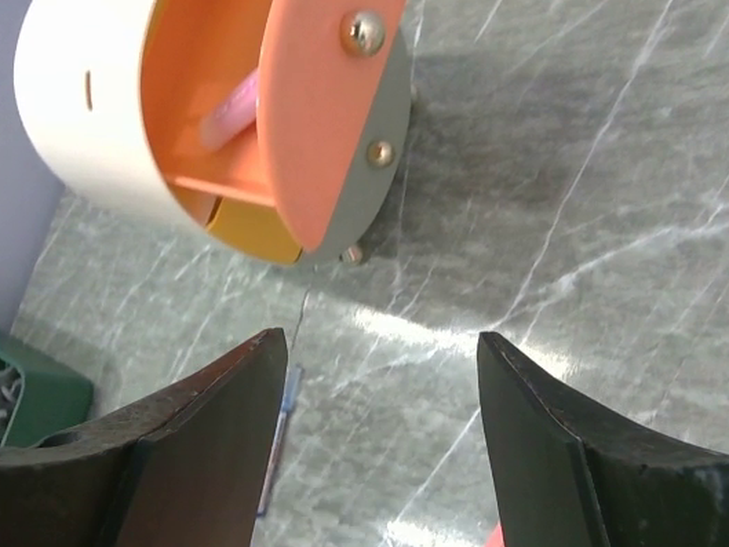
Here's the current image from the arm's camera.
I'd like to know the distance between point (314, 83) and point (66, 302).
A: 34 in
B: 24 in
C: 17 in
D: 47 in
B
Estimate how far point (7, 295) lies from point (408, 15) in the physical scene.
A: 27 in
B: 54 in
A
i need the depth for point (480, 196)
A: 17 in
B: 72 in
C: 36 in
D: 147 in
A
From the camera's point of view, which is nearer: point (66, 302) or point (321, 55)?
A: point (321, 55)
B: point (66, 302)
A
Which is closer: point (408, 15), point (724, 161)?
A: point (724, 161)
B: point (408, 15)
A
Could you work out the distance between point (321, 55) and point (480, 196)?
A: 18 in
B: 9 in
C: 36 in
B
